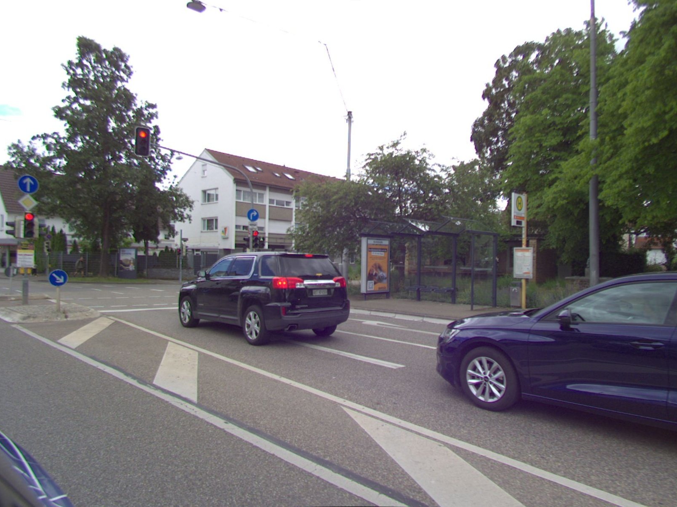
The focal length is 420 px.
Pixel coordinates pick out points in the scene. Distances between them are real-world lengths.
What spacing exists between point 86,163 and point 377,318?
2533cm

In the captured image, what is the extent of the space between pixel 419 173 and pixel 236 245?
30032mm

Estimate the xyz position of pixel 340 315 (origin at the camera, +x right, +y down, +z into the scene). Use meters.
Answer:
(0.05, 1.14, 7.96)

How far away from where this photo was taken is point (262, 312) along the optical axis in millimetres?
7432

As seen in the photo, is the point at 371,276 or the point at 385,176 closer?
the point at 371,276

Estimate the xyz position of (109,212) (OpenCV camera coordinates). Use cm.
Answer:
(-1719, -298, 3267)

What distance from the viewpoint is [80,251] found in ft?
151

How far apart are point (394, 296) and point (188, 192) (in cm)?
3595

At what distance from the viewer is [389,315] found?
1236 centimetres

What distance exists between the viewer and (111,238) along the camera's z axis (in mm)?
35292

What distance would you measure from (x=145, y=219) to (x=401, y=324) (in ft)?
90.9

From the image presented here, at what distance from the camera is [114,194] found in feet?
103

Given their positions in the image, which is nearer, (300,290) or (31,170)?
(300,290)

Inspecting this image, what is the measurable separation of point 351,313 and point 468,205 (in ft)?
34.2

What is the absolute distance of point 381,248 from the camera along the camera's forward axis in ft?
52.5

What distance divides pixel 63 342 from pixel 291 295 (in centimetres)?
447

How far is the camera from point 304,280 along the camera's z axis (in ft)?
24.5

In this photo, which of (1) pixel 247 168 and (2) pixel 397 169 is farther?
(1) pixel 247 168

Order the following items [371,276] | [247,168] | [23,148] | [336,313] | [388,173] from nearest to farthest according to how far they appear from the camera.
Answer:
[336,313] → [371,276] → [388,173] → [23,148] → [247,168]

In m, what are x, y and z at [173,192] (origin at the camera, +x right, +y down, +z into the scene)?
(-12.36, -4.47, 32.36)

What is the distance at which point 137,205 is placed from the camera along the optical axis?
114 feet

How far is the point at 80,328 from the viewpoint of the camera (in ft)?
32.7

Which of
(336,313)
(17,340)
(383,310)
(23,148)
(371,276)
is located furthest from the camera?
(23,148)
